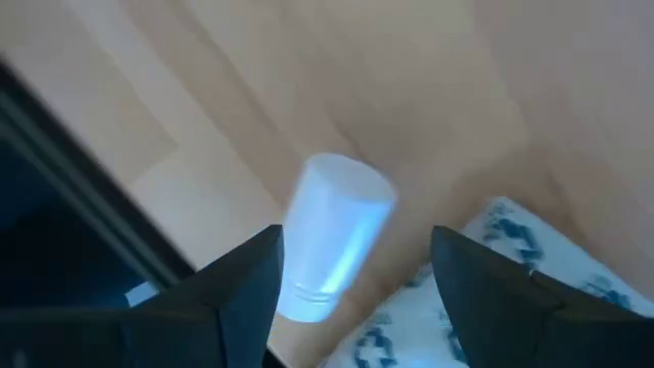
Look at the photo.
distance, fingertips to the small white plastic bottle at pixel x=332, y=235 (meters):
0.02
